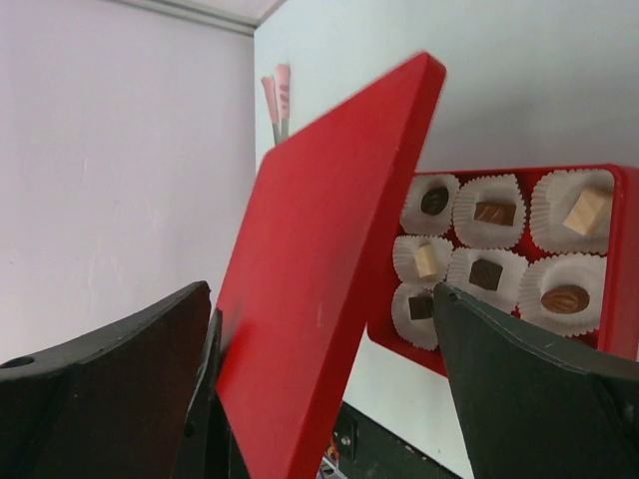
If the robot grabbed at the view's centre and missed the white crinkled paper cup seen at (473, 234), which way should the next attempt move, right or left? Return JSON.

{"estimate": "right"}

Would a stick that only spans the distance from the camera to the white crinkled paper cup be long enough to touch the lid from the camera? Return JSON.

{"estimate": "yes"}

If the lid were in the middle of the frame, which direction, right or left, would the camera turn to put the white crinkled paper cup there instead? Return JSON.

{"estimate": "right"}

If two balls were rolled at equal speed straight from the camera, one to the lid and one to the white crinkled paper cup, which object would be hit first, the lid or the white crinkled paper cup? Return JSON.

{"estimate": "the lid"}

